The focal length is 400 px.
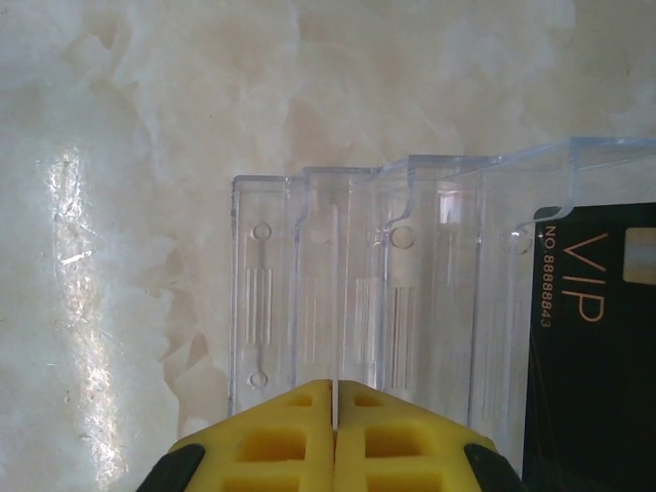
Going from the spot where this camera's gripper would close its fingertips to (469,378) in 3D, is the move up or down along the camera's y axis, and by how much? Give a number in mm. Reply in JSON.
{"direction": "down", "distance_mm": 20}

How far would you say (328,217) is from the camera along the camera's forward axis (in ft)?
0.548

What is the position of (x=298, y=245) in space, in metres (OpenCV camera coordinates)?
(-0.012, -0.002, 0.167)

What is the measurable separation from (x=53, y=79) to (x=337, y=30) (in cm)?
11.6

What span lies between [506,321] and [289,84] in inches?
5.35

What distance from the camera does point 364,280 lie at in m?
0.169

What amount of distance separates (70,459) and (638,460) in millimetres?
196

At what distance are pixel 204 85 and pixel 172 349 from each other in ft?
0.357

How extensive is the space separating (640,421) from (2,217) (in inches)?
8.44

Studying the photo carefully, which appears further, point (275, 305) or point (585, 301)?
point (275, 305)

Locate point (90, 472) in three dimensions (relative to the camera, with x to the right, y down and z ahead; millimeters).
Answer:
(-100, 93, 167)

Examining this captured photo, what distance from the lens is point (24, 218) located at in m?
0.162

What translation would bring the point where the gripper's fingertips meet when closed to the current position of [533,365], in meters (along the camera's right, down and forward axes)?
(0.050, -0.007, 0.006)

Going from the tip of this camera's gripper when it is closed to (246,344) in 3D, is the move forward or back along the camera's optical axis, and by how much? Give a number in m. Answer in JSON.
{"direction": "forward", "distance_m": 0.075}

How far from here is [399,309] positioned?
0.170 meters

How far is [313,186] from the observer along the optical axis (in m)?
0.166

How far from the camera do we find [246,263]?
0.166 meters

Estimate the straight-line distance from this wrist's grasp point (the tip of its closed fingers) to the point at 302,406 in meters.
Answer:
0.017

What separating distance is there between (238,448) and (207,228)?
114 millimetres

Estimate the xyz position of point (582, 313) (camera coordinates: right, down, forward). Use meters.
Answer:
(0.056, 0.014, 0.088)

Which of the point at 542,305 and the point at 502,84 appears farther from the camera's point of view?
the point at 502,84

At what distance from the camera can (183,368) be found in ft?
0.549

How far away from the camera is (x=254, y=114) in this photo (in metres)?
0.164

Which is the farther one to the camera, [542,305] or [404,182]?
[404,182]

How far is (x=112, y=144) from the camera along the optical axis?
16.2 cm
